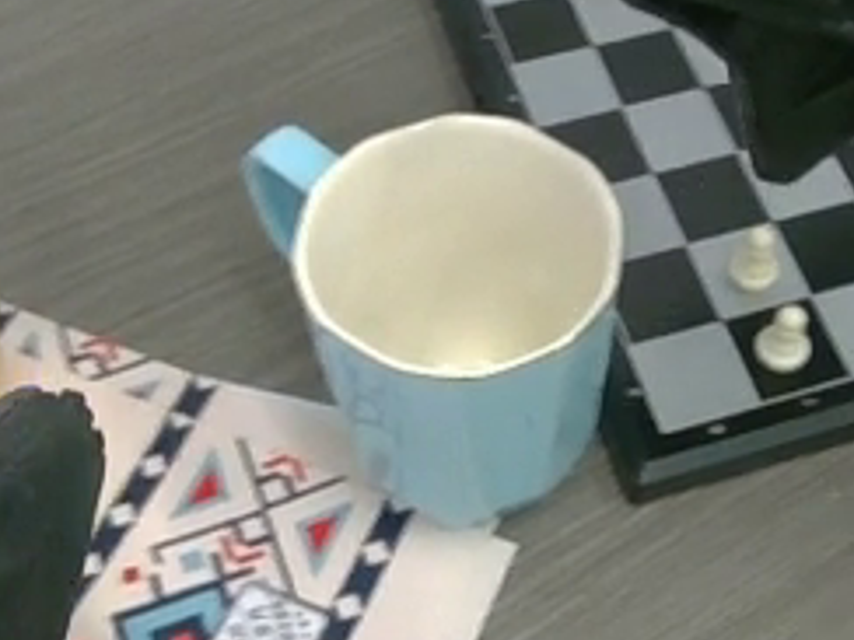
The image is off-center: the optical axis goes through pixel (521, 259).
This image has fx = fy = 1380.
Provide the 3D position vector of the blue cup in the camera's frame, axes x right, y down, z forward, in m.
Answer: (-0.020, -0.005, 0.403)
Where would the off-white pawn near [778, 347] be in the camera's coordinate system (x right, y down, z forward)? Give x, y, z in m.
Answer: (0.080, 0.028, 0.429)
